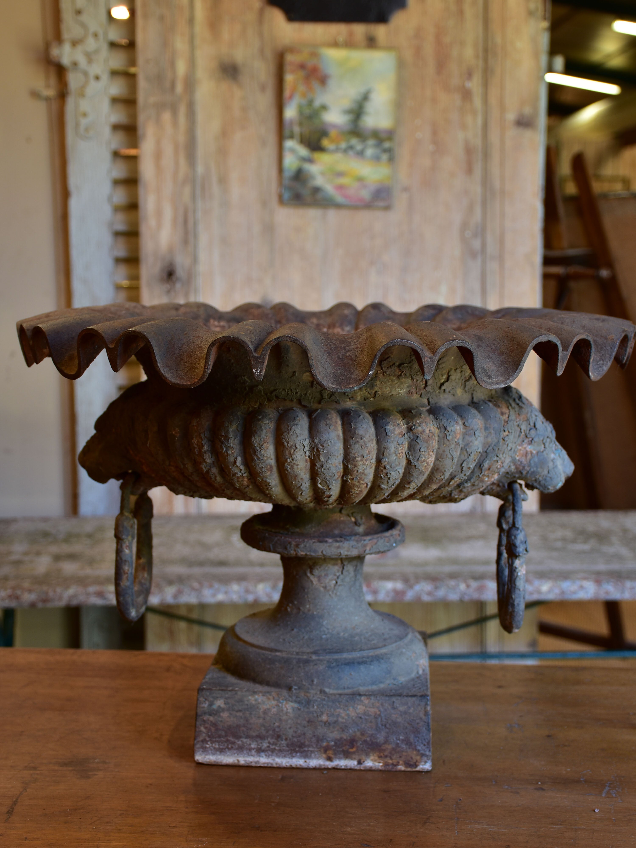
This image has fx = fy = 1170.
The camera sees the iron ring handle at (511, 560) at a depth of 3.2 ft.
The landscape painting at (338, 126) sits 5.8 ft from the camera.
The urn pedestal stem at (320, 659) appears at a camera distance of 3.1 ft.
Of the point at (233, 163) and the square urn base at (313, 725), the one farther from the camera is the point at (233, 163).
